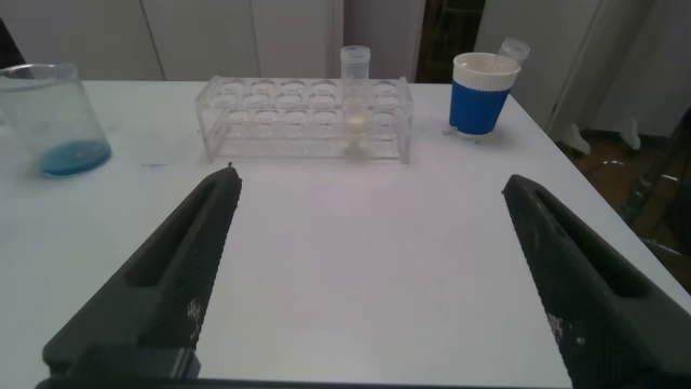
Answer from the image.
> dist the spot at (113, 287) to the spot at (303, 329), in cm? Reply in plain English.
Around 19.5 cm.
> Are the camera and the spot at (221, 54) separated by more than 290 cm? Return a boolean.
false
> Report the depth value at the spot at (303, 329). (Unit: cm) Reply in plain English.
Estimated at 25.3 cm.
